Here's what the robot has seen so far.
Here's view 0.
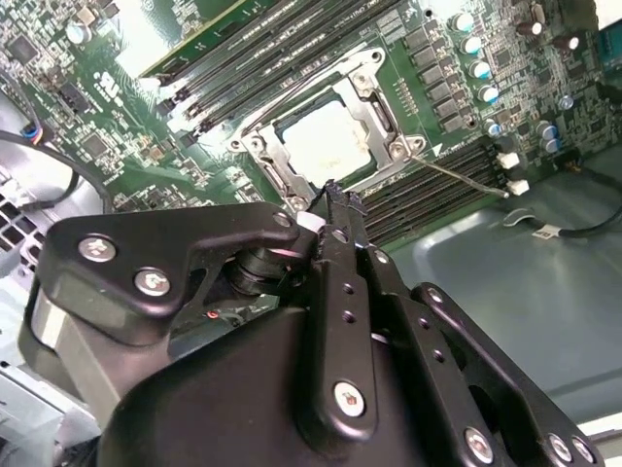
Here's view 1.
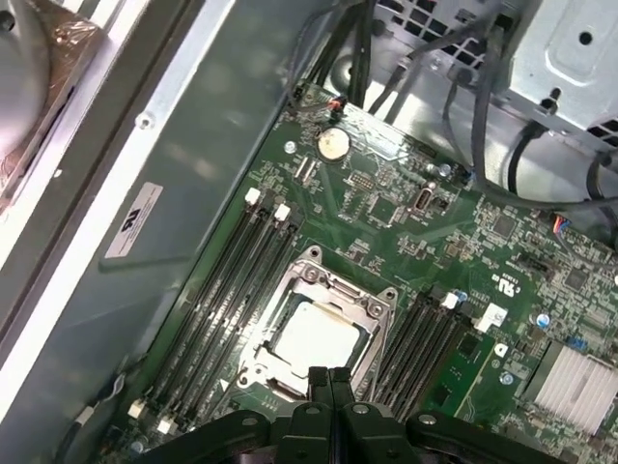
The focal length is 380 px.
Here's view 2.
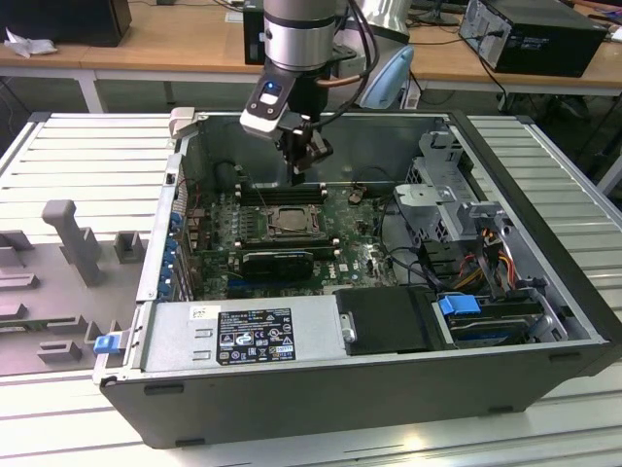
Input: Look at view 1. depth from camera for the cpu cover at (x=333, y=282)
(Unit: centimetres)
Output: 24.1
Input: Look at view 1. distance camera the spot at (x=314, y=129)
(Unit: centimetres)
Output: 24.7
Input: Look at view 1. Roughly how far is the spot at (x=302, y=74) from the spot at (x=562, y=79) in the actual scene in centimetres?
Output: 15.0
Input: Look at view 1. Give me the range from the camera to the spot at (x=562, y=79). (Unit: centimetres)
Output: 16.6
